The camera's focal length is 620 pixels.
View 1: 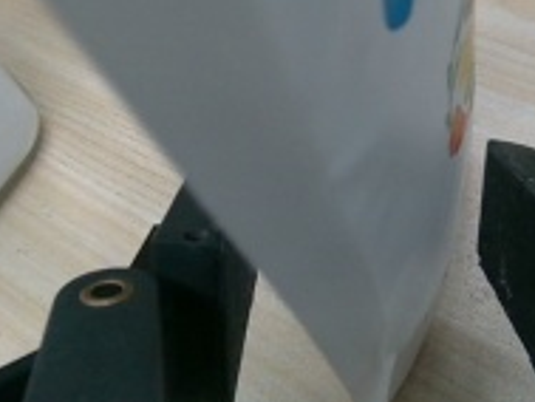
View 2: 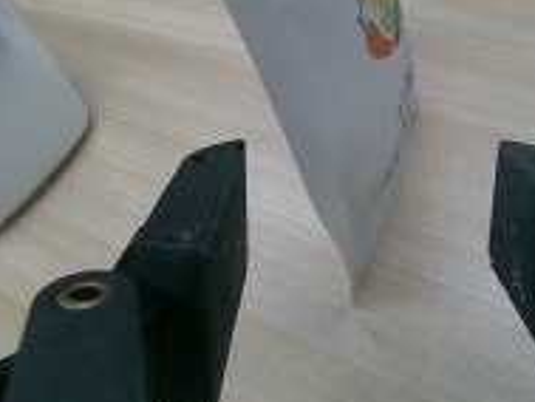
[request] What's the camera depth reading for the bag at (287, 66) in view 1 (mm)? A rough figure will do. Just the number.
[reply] 35
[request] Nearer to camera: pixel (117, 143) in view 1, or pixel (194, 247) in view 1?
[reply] pixel (194, 247) in view 1
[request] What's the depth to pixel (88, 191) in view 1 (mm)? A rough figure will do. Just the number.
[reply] 169
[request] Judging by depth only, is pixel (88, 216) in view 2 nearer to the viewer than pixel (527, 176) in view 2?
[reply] no
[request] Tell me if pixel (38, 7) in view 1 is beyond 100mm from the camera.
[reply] yes
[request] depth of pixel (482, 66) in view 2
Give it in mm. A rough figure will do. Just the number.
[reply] 193
